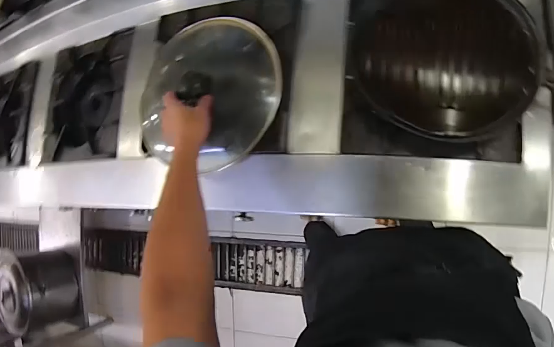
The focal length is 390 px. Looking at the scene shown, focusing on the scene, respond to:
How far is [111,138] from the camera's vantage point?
0.797 metres

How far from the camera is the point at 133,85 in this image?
2.521 feet

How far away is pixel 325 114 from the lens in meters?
0.650

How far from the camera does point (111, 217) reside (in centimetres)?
160.7

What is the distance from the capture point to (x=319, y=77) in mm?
661

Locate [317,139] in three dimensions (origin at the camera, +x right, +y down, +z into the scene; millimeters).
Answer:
(67, -57, 650)

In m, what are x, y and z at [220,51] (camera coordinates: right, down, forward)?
(-0.131, -0.267, 0.814)

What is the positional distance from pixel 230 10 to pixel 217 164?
30.1 centimetres

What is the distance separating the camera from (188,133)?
543 millimetres

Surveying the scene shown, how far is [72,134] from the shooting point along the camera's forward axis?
83.8cm

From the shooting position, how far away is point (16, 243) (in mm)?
2058

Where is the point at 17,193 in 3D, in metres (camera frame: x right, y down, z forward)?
(-1.575, 0.039, 1.927)

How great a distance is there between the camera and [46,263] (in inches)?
52.99
